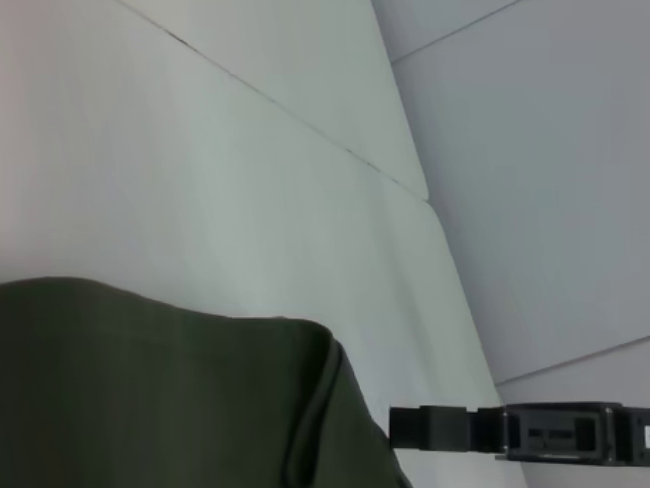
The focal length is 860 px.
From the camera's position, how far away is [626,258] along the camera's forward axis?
2.770ft

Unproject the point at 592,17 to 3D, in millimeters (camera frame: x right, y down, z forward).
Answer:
(271, -230, 889)

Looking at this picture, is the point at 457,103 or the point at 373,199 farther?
the point at 457,103

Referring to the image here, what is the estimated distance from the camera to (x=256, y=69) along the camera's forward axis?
59.4 cm

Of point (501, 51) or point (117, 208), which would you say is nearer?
point (117, 208)

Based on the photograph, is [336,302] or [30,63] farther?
[336,302]

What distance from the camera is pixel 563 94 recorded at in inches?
35.08

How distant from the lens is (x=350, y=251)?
632mm

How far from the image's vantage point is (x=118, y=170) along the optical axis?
0.39 metres

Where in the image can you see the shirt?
(140, 431)

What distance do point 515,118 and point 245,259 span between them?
0.52 metres

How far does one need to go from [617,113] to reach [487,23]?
174 millimetres

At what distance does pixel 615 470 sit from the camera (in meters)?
0.83

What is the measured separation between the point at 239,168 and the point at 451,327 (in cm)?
35.8

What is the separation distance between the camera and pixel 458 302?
2.815 ft

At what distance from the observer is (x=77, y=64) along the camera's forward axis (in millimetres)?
394

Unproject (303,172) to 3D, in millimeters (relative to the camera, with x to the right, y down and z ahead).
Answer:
(-15, -50, 602)

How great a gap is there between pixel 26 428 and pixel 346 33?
63.8 centimetres
